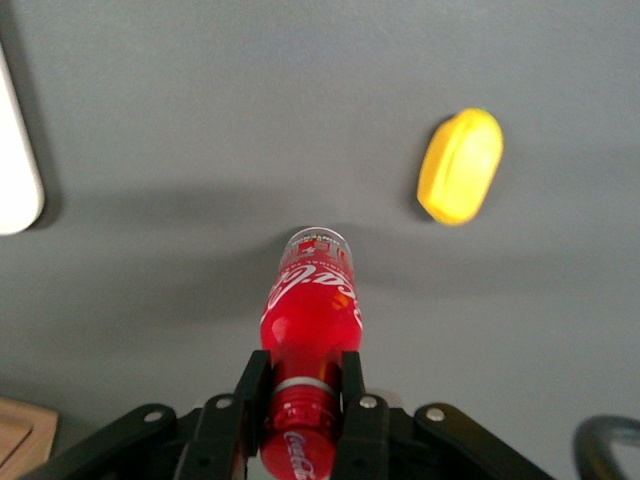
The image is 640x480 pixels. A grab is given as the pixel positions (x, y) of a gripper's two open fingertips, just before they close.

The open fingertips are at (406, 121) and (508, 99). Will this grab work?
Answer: No

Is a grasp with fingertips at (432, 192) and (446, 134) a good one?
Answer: No

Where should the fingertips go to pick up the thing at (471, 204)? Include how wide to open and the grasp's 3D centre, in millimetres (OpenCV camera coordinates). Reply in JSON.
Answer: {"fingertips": [[409, 205], [501, 123]], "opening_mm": 87, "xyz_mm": [96, -55, 285]}

